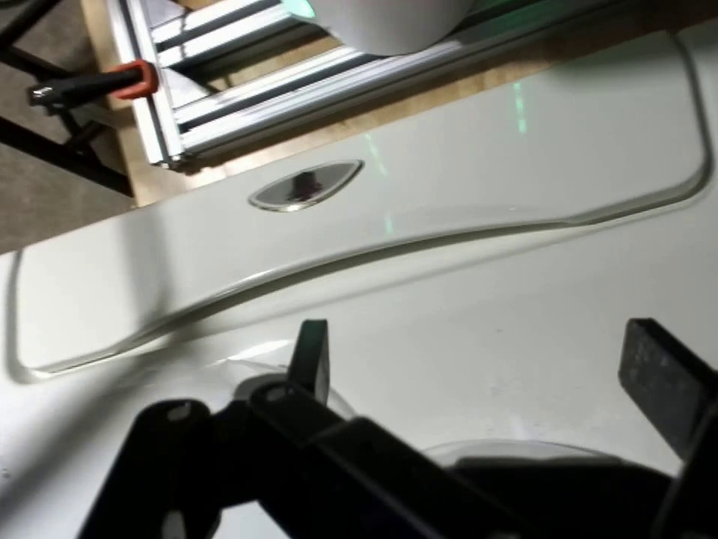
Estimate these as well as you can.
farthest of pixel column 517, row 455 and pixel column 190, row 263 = Pixel column 190, row 263.
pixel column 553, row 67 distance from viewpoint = 0.383 metres.
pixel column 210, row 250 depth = 0.415 metres.
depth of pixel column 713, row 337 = 0.302 metres.
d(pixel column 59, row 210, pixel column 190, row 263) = 1.291 metres.
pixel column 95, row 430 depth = 0.408 metres.
